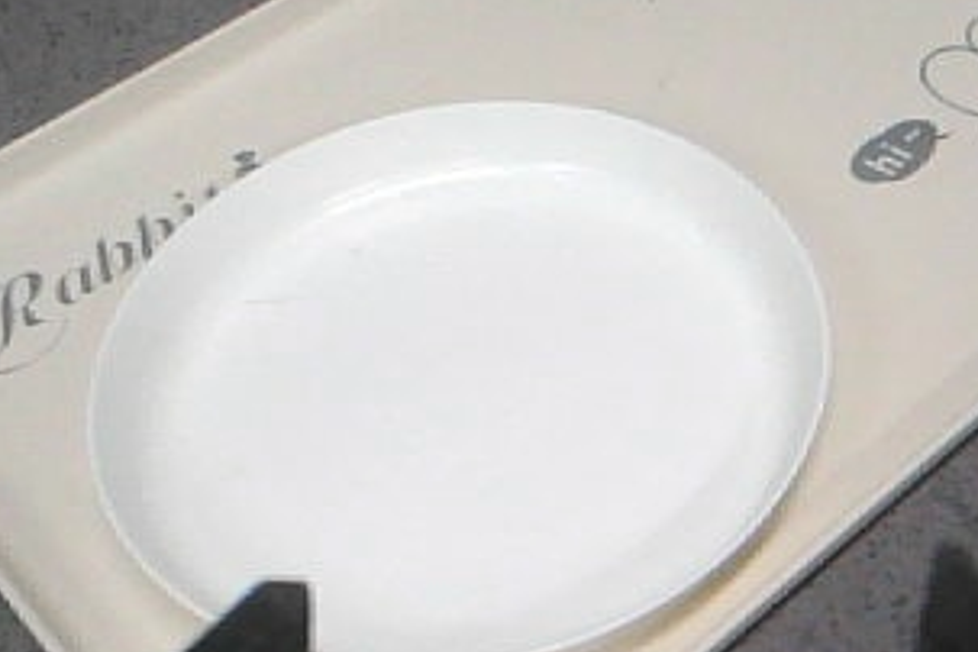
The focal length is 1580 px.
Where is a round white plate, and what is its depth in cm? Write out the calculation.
Pixel: (479, 372)
Opposite edges: (91, 390), (824, 390)
Apparent size = 824 - 91 = 733 px
Physical size ≈ 18.0 cm
Distance from the camera = focal length · physical size / apparent size = 1580 · 18.0 / 733 = 38.8 cm
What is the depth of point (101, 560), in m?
0.381
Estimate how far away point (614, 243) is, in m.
0.433
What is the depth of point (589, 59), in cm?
49.4
